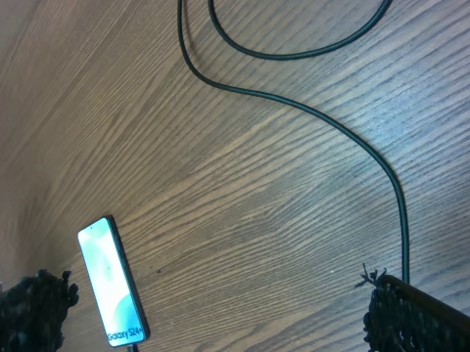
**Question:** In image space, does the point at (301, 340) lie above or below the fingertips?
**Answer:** Below

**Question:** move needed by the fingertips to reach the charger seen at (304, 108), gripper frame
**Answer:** Right: 6.8 cm / up: 1.1 cm / forward: 19.4 cm

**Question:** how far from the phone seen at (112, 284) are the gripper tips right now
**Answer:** About 34.9 cm

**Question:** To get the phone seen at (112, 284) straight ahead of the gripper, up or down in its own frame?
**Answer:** Down

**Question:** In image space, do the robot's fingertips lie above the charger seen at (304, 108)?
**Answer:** No

